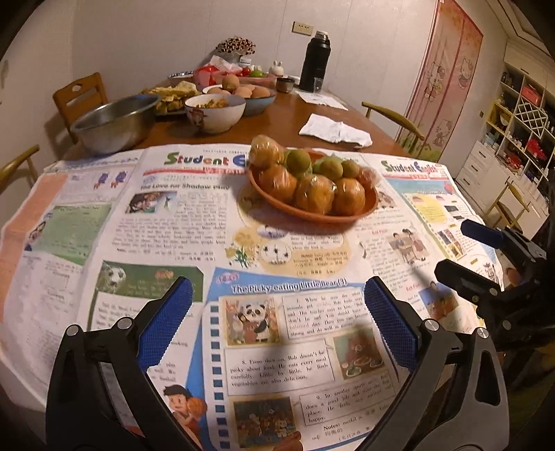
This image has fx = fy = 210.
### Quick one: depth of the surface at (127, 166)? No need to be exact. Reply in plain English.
Somewhere near 10 inches.

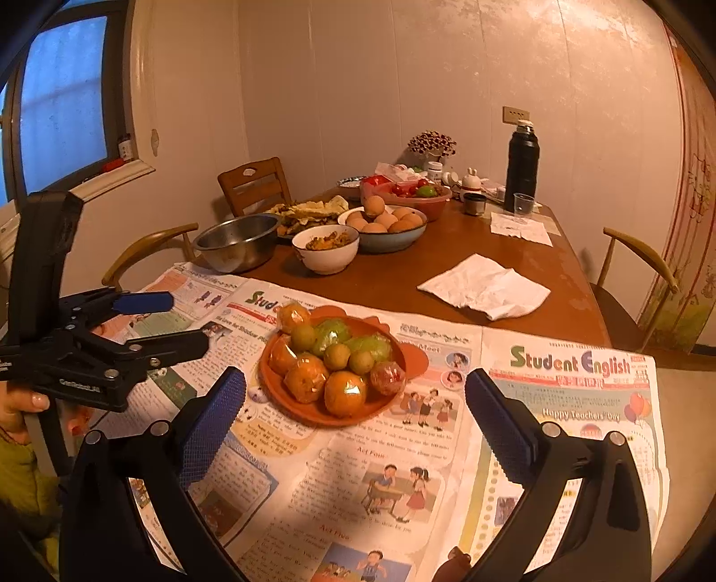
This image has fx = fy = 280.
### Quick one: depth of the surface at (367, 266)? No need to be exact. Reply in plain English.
Somewhere near 19 inches.

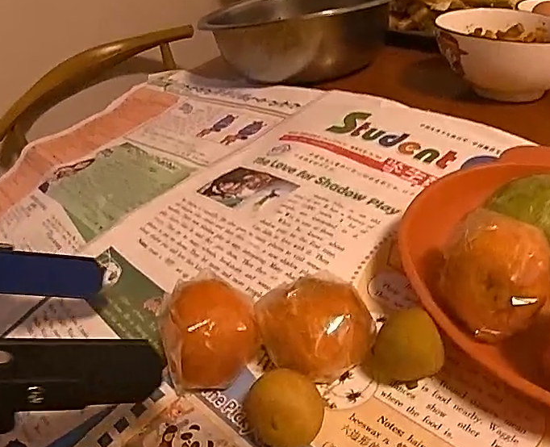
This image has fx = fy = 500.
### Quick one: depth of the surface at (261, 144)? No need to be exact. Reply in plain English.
Somewhere near 14 inches.

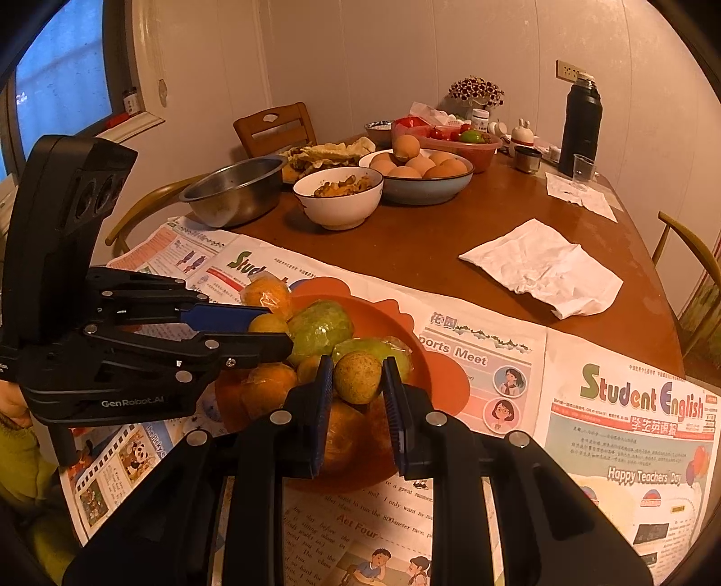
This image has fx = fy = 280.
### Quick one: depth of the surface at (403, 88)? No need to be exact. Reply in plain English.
Somewhere near 34 inches.

